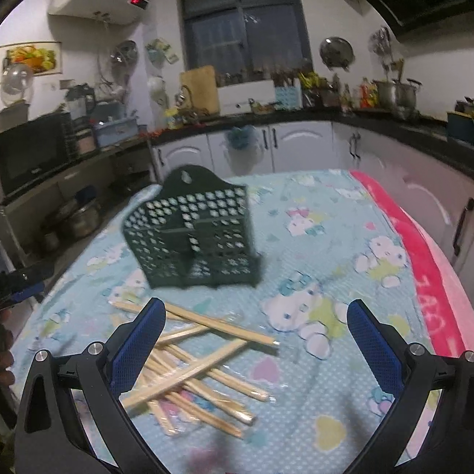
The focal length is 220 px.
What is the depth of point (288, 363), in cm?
20.2
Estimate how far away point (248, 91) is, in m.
1.627
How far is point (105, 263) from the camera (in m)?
0.402
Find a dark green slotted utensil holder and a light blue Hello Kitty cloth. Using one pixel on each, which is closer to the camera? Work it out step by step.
Dark green slotted utensil holder: pixel (190, 236), depth ≈ 27.2 cm
Light blue Hello Kitty cloth: pixel (330, 249), depth ≈ 34.9 cm
Compare the depths: 27.2 < 34.9
Closer: dark green slotted utensil holder
